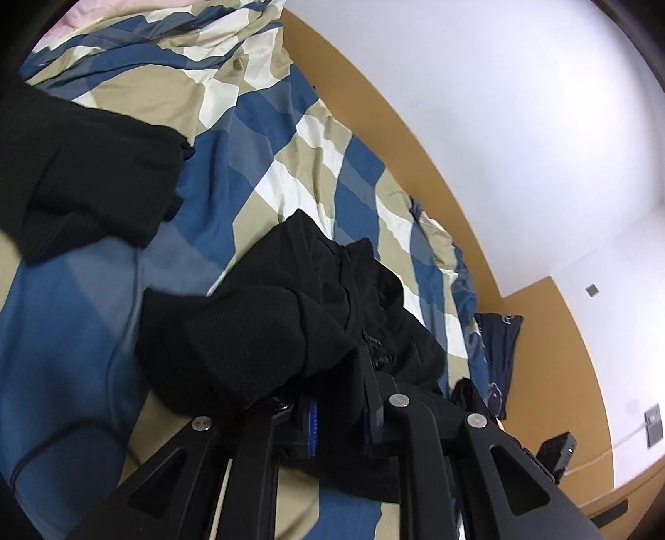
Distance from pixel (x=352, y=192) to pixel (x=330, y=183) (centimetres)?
roughly 9.2 cm
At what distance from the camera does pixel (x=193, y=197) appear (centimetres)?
roughly 24.1 cm
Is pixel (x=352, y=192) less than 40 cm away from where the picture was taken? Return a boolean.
false
